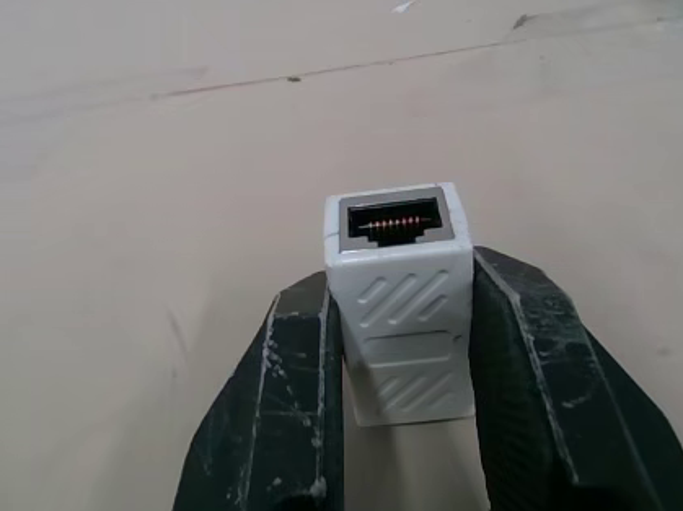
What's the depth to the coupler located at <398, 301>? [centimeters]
8.8 cm
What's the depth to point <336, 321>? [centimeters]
8.5 cm
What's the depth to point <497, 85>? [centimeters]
18.9 cm
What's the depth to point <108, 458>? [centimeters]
10.5 cm
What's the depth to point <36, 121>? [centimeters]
20.7 cm
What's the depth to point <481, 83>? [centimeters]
19.0 cm
